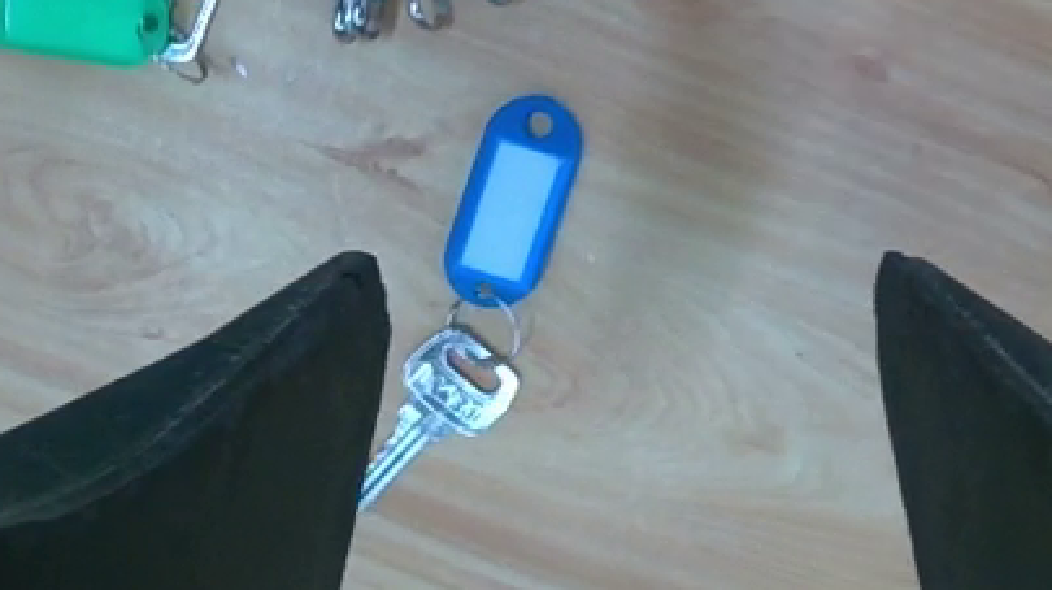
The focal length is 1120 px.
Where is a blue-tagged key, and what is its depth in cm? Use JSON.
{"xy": [536, 141], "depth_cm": 24.9}
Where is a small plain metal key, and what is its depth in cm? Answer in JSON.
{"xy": [458, 380], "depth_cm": 25.8}
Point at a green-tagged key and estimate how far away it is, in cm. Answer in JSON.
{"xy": [61, 6], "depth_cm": 24.0}
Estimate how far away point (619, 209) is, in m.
0.256
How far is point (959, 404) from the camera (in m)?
0.107
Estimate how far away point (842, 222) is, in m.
0.257
